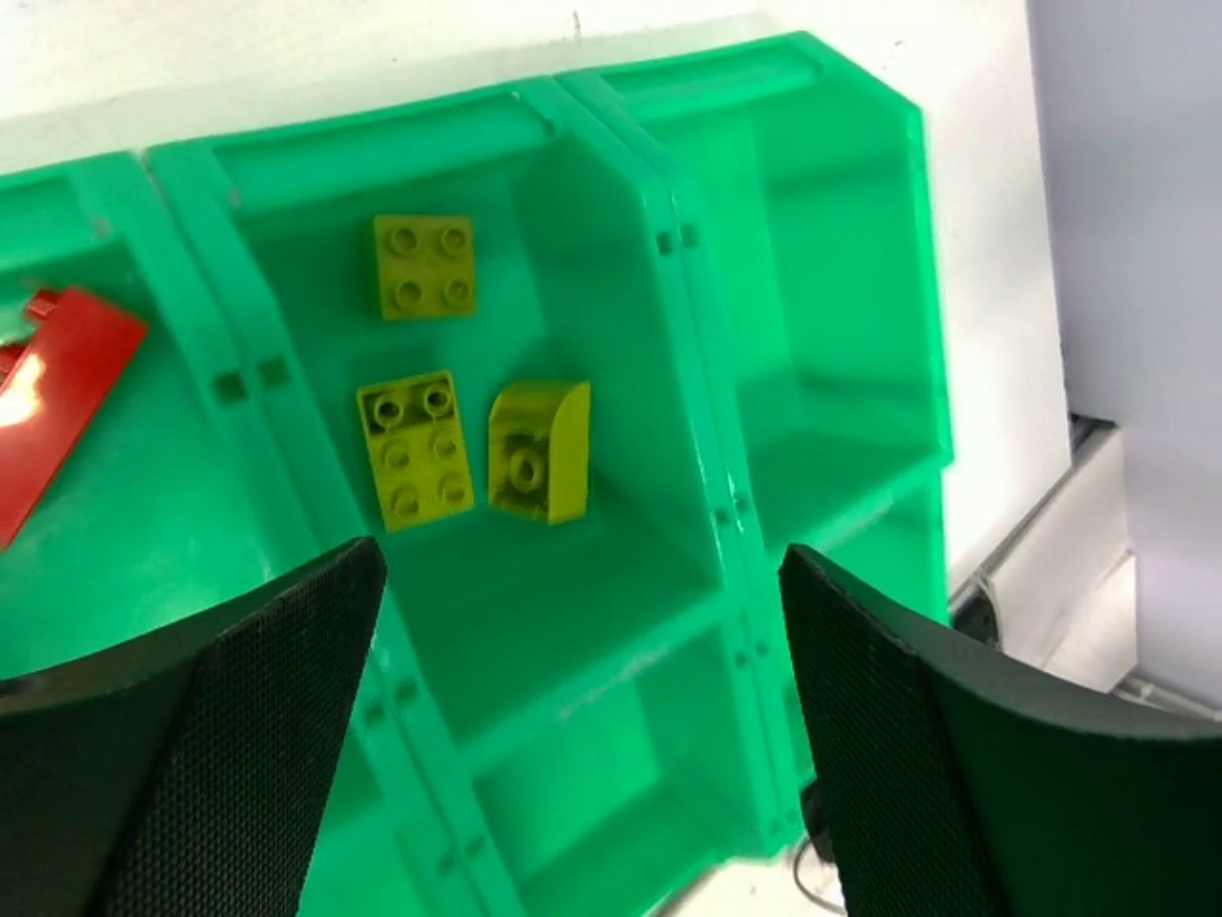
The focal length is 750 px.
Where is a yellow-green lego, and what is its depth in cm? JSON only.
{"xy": [409, 415], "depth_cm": 24.4}
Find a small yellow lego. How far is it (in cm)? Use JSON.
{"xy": [426, 253], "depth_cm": 23.3}
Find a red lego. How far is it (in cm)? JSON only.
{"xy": [58, 377], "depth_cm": 17.7}
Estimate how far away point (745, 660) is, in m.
0.27
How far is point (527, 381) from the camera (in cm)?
27.7
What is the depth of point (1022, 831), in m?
0.07
